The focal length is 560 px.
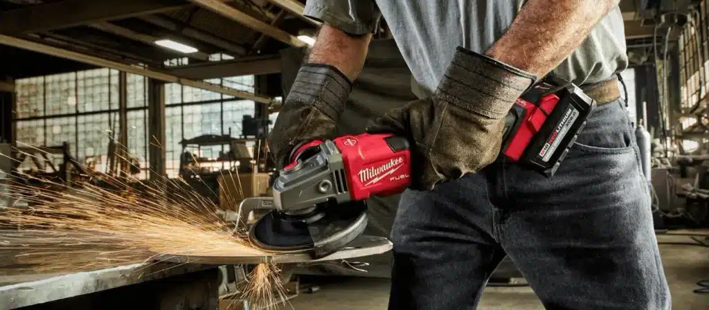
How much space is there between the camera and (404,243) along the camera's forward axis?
1233 mm

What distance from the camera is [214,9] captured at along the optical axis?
5234 mm

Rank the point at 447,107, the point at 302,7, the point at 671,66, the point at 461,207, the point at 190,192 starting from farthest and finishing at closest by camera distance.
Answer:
the point at 671,66, the point at 190,192, the point at 302,7, the point at 461,207, the point at 447,107

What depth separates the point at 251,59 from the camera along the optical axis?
320 inches

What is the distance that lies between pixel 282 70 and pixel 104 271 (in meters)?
3.18

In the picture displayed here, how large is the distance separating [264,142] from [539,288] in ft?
24.0

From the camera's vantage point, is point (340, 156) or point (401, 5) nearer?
point (340, 156)

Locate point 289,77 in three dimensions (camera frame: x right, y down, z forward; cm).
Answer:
(-47, -56, 406)

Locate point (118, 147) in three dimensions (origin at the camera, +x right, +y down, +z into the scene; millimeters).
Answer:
(-4527, -139, 10742)

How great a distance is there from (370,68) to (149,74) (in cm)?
483

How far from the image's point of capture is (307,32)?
6641 mm

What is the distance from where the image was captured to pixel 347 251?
3.41 ft

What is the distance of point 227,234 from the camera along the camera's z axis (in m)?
1.30

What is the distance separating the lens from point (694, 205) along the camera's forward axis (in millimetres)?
6566

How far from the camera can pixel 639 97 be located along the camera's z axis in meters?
12.2

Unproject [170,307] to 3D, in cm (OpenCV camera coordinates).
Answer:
(-45, 37, 136)

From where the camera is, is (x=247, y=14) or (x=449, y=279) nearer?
(x=449, y=279)

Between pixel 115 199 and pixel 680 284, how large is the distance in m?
3.87

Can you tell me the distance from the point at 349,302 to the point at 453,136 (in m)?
3.17

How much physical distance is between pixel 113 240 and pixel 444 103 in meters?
1.09

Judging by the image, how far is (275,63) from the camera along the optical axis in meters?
8.05

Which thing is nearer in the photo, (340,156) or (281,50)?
(340,156)

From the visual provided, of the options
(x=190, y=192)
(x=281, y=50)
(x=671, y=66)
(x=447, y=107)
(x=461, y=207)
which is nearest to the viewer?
(x=447, y=107)
